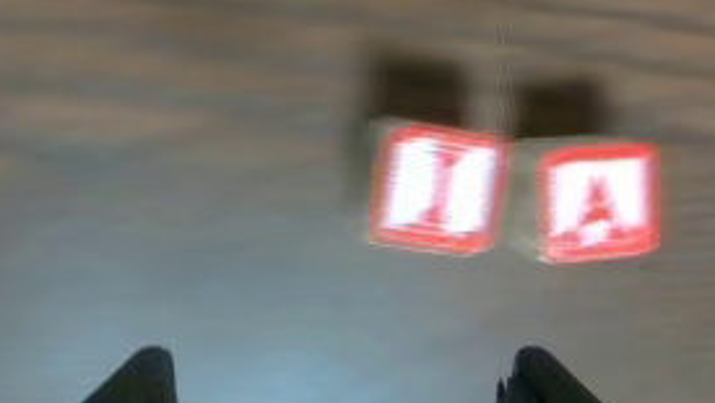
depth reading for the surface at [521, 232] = 254mm
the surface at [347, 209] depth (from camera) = 243mm
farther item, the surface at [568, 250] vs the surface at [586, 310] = the surface at [586, 310]
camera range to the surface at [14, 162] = 225mm
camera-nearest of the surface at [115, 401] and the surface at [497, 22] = the surface at [115, 401]
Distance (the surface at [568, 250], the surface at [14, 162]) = 149mm
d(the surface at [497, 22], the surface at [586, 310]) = 91mm
